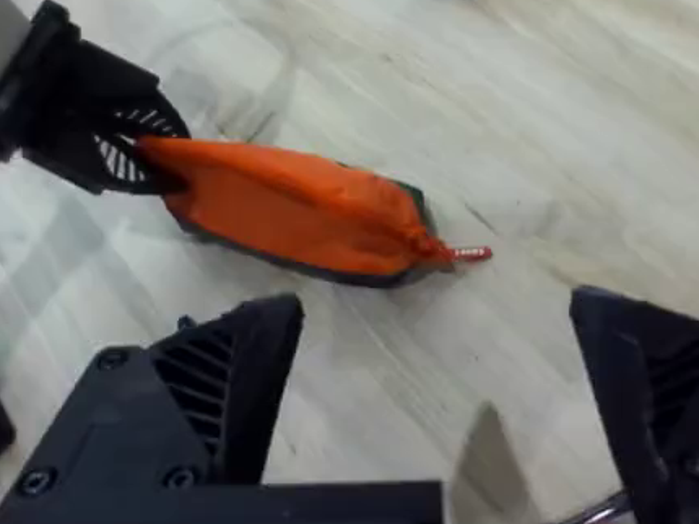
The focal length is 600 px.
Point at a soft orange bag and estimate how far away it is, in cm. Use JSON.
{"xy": [330, 220], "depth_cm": 39.4}
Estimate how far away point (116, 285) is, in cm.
50.7
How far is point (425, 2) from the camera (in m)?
0.52
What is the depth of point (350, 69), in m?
0.52
